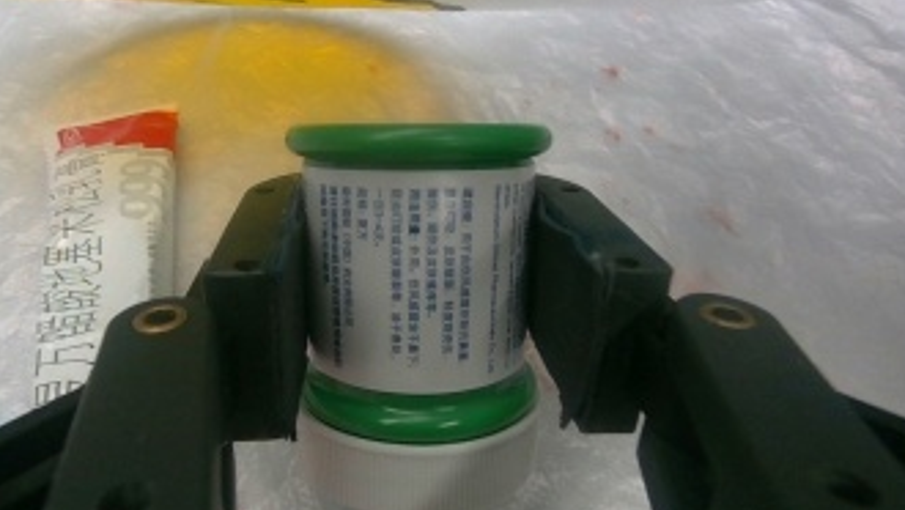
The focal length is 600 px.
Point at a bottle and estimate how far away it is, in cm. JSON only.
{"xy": [418, 275], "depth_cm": 8.6}
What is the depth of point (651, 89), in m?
0.178
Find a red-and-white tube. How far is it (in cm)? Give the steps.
Location: (108, 234)
Edges: (46, 254), (172, 261)
Size in the image = sqrt((172 - 46)^2 + (261 - 254)^2) = 126 px
Real size: about 2.5 cm
Distance = focal length * real size / size in the image = 600 * 2.5 / 126 = 11.9 cm
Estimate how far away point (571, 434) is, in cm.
11.8
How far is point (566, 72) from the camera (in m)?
0.180
